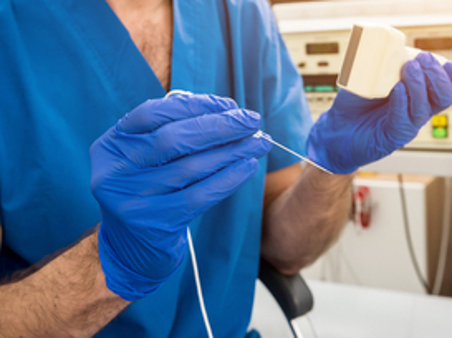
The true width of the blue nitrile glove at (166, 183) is 10 centimetres.
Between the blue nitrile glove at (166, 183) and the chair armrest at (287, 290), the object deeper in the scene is the chair armrest.
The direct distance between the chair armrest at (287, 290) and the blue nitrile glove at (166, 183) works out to 31 centimetres.
